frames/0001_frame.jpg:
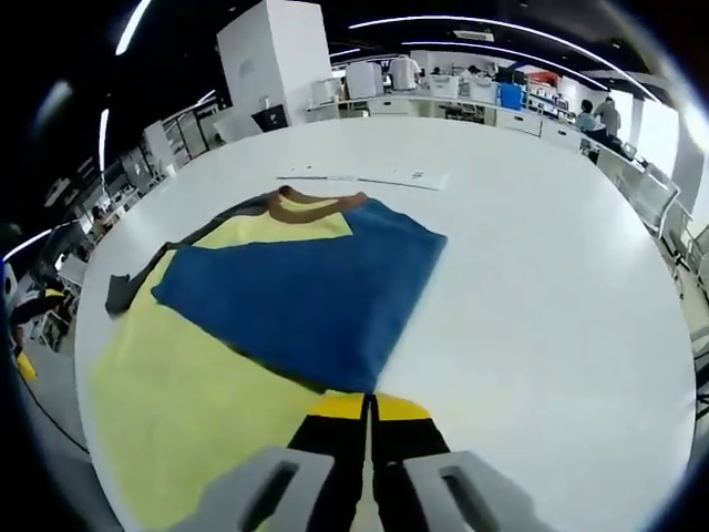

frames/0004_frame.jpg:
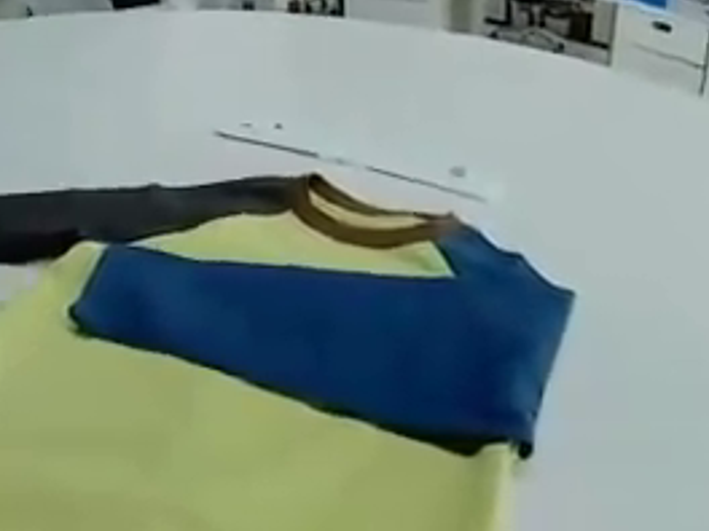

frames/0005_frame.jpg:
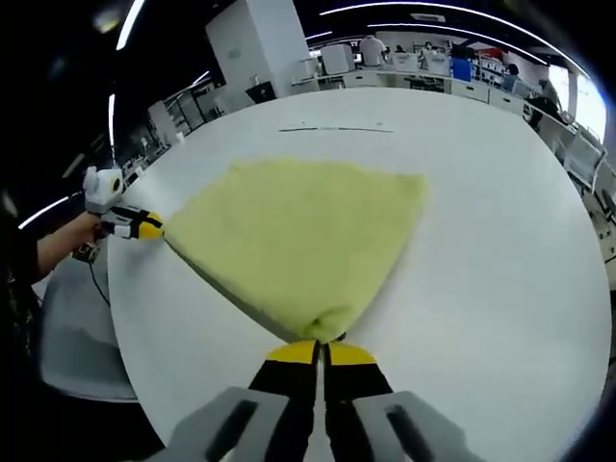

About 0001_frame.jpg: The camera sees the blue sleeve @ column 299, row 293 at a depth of 7.0 in.
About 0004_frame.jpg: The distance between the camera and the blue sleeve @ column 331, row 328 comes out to 13.4 in.
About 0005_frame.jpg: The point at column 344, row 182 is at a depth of 8.9 in.
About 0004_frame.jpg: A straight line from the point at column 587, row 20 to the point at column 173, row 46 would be 164.1 in long.
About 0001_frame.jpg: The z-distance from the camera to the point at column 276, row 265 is 8.1 in.
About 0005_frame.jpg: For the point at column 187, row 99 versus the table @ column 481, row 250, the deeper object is the point at column 187, row 99.
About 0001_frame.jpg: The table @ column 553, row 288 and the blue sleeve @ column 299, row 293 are 8.6 in apart.
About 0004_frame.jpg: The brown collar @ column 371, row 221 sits 17.4 in from the camera.
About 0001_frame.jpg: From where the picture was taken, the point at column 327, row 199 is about 11.2 in away.
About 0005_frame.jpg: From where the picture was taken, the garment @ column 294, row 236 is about 7.3 in away.
